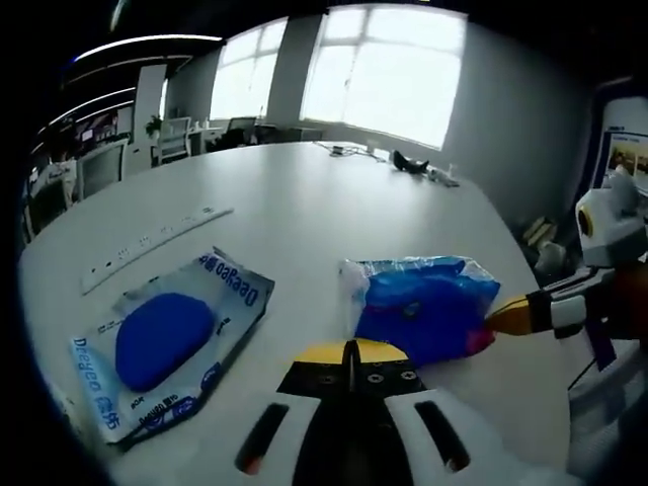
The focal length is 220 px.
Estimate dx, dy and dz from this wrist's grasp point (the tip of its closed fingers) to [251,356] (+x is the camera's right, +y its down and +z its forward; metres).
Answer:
(-0.069, 0.031, 0.014)

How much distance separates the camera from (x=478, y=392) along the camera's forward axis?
0.433 feet

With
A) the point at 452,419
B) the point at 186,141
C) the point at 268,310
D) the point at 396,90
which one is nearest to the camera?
the point at 452,419

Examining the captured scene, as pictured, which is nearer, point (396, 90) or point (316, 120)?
point (396, 90)

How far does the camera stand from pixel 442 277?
14.4 centimetres

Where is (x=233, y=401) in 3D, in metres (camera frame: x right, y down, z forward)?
(-0.076, 0.103, 0.104)

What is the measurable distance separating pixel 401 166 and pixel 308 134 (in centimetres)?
149.7

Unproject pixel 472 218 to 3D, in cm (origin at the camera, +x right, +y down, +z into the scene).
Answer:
(37.2, -9.3, 54.7)

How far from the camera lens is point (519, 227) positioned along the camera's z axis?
1.629 metres

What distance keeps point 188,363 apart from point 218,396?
0.105 feet

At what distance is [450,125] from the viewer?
1603 millimetres

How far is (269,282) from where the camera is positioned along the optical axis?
172 mm

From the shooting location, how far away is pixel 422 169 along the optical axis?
92.1cm

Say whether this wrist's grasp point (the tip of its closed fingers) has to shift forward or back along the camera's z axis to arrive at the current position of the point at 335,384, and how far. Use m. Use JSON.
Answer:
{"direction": "back", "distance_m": 0.055}

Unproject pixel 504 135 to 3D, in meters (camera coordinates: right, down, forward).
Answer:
(1.469, -1.057, 1.355)

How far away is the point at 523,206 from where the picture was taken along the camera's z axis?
1528 millimetres

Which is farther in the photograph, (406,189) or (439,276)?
(406,189)

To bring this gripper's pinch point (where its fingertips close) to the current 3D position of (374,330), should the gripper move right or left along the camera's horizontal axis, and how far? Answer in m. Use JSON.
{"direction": "right", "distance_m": 0.021}

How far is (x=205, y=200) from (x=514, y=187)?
2278mm

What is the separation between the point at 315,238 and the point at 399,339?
7.72 inches

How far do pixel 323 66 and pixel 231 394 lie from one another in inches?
115.40

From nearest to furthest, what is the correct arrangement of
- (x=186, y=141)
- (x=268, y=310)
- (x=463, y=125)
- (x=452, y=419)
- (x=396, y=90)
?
(x=452, y=419) → (x=268, y=310) → (x=463, y=125) → (x=396, y=90) → (x=186, y=141)

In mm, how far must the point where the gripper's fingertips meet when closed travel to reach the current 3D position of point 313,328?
58

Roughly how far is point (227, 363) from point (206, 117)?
459.9 cm

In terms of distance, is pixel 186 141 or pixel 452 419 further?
pixel 186 141

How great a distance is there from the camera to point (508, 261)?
1.176ft

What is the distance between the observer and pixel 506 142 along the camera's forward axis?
1.376 meters
